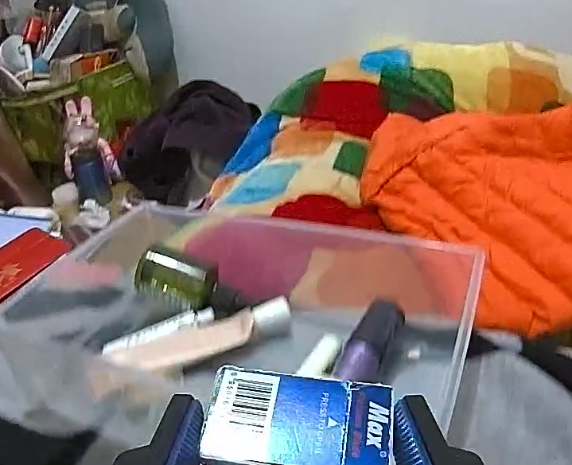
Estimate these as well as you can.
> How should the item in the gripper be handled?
Grip it gently by its sides so the thin cardboard isn't crushed.
> For this image, determine the depth of the surface at (524,136). Tell me briefly.
22.8 inches from the camera.
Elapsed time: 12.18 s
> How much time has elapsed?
12.18 s
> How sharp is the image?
Somewhat blurry and soft
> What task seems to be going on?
A gripper is holding a small blue box by a clear bin, perhaps to put it in.
